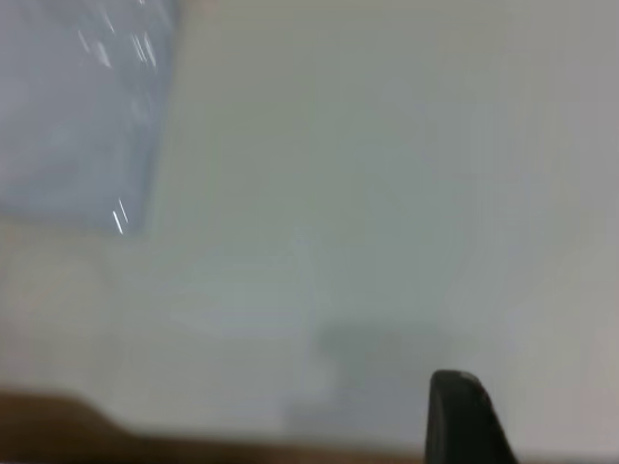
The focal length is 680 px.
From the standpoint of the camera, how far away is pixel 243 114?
555 millimetres

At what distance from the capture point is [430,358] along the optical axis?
0.533 metres

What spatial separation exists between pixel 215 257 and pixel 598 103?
337 mm

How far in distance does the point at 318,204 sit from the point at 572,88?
231mm

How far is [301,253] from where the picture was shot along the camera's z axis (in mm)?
539

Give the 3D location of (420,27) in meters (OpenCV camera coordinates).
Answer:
(0.092, -0.171, 0.575)

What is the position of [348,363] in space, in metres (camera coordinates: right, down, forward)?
(0.030, 0.102, 0.528)

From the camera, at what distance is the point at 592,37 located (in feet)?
1.902

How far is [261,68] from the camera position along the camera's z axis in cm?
56.2

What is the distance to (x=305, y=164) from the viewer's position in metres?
0.551

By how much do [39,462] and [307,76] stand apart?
366 mm

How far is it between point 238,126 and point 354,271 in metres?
0.150

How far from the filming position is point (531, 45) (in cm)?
57.6

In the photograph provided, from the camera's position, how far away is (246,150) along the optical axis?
0.550 meters

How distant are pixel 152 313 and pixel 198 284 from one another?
4.2 centimetres

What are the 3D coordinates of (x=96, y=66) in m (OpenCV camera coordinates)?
(-0.174, -0.136, 0.555)

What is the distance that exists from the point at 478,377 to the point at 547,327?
0.221 ft

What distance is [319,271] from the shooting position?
538 millimetres
